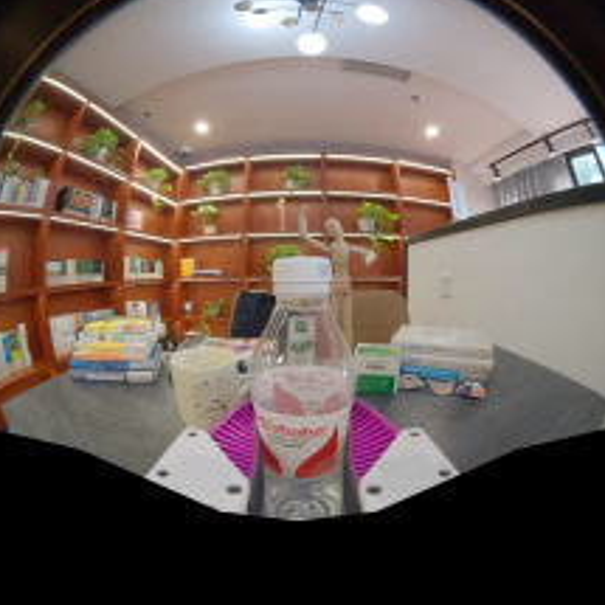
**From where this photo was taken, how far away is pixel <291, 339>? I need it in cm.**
10.1 cm.

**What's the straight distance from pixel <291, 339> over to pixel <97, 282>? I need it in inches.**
That's roughly 72.7 in.

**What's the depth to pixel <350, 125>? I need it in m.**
1.865 m.

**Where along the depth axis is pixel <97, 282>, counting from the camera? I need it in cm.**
125.8 cm.

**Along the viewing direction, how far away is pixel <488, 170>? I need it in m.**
Looks like 1.814 m.

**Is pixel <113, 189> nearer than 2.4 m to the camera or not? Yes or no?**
yes

